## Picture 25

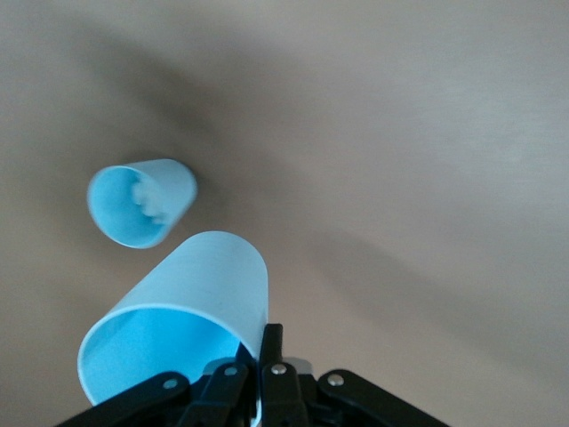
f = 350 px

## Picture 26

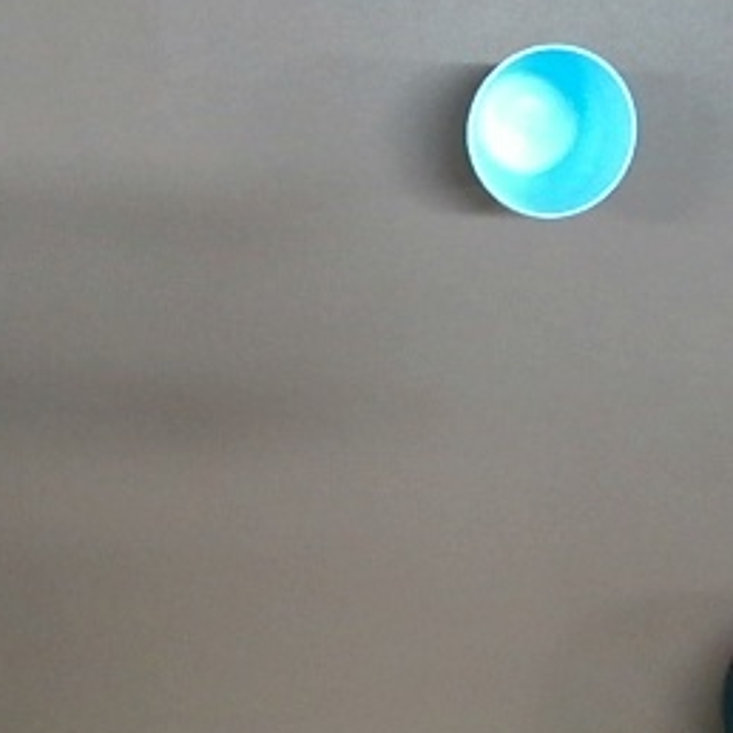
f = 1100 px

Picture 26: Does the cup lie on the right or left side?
right
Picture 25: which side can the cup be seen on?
left
